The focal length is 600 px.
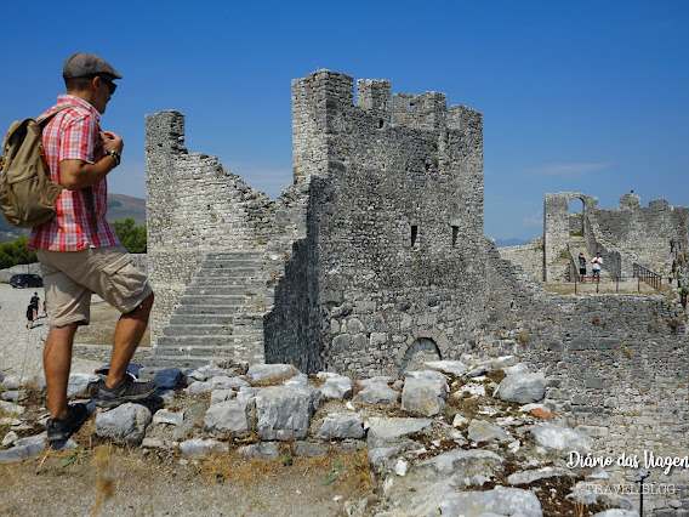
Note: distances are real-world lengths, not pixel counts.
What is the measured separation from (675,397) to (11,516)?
1627 cm

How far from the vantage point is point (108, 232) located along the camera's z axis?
15.5 ft

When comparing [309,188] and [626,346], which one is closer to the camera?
[309,188]

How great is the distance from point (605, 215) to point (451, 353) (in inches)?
767

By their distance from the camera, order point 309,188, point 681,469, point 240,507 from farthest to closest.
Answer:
point 681,469 → point 309,188 → point 240,507

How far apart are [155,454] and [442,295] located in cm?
1247

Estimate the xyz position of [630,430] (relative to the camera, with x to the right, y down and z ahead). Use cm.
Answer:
(749, 450, 1594)

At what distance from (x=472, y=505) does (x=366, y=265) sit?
10.5m

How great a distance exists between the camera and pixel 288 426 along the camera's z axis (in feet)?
16.8

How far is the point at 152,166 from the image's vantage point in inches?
579

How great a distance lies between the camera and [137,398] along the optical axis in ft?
16.8

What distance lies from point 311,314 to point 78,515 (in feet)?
27.1

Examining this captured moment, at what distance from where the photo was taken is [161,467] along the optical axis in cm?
479

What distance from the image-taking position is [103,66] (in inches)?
188

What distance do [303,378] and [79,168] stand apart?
10.3 ft

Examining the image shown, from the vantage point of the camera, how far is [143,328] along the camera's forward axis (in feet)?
16.2

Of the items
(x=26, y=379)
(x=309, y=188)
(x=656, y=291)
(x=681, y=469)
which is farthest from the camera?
(x=656, y=291)

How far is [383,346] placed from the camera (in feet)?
47.7

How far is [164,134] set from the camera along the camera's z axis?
1422 cm

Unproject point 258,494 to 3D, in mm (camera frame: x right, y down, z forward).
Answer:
(-660, 1820, 4613)

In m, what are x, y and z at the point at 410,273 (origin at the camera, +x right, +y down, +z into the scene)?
(1.70, 0.39, 15.50)

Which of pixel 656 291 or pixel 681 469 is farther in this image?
pixel 656 291
